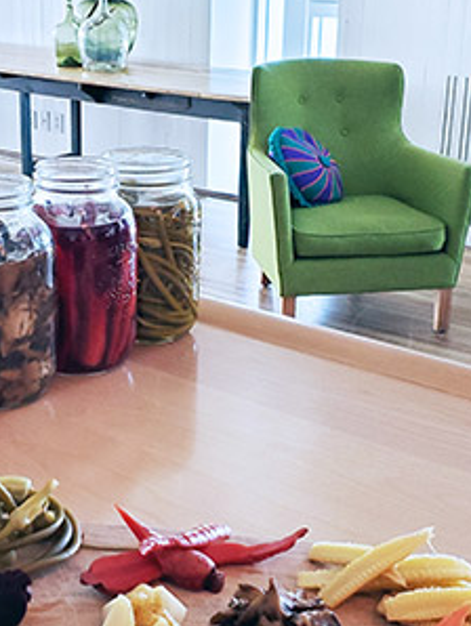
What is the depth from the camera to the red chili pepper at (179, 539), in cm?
81.4
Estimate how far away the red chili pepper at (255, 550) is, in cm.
82.6
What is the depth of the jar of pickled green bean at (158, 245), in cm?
122.3
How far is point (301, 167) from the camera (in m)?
4.000
